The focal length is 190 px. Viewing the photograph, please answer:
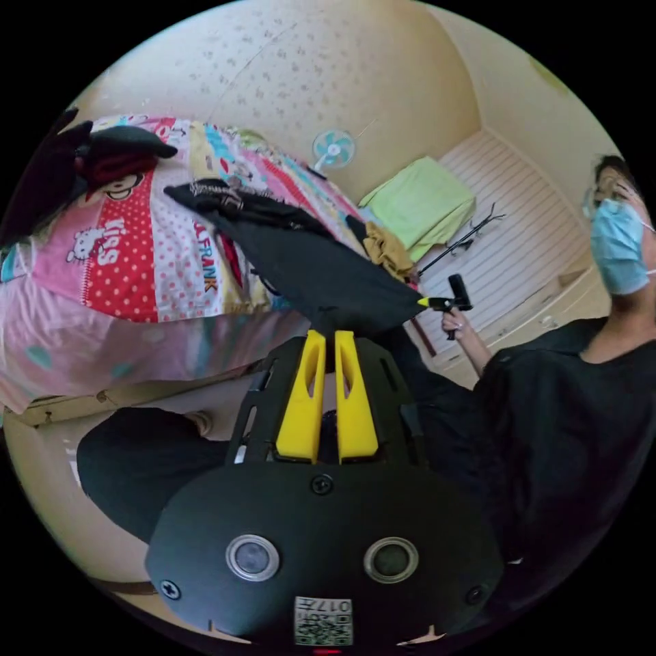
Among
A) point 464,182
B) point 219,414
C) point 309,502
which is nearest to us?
point 309,502

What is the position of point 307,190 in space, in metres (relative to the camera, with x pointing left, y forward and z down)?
(0.128, 0.870, -0.772)

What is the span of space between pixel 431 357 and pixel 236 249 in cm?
280.8

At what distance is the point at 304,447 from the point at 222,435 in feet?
2.680

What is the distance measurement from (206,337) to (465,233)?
272.4 centimetres

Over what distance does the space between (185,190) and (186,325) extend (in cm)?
30.0

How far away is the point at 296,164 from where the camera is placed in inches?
45.96

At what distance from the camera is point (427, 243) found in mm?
1989

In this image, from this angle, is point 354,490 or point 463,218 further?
point 463,218

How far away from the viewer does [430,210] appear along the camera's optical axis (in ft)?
5.920

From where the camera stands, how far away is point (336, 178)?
1.669 metres

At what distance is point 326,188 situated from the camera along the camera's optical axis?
47.41 inches

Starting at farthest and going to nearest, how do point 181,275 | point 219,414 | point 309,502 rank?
point 219,414
point 181,275
point 309,502

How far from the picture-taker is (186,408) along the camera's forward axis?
596 mm

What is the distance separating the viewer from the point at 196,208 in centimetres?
27.8

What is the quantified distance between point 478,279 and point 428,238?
0.857 meters

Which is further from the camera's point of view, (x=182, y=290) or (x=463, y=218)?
(x=463, y=218)

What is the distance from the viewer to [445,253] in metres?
1.944

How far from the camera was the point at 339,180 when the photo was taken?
172.5 cm

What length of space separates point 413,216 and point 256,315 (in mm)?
2332

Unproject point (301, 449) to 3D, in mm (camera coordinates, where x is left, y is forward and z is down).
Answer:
(11, 61, 41)

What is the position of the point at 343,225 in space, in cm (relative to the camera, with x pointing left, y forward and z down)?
(-6.0, 88.2, -54.5)

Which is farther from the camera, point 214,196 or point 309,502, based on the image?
point 214,196
